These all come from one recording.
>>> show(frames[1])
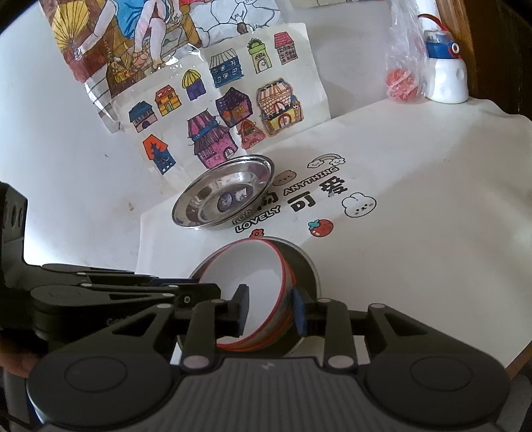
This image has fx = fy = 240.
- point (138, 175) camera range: 44 cm
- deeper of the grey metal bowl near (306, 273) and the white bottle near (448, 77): the white bottle
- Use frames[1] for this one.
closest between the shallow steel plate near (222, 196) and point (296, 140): the shallow steel plate near (222, 196)
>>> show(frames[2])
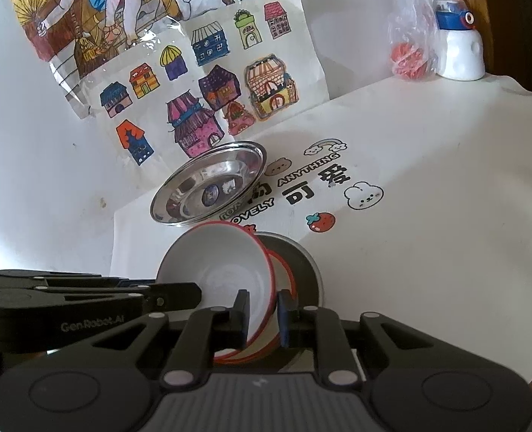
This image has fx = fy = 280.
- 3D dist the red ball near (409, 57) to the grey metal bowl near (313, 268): 46 cm
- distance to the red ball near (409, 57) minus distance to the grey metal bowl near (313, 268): 24 cm
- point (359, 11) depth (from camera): 40 cm
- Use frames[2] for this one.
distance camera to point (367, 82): 49 cm
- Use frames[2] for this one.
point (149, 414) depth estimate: 4 cm
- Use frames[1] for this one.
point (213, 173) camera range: 42 cm
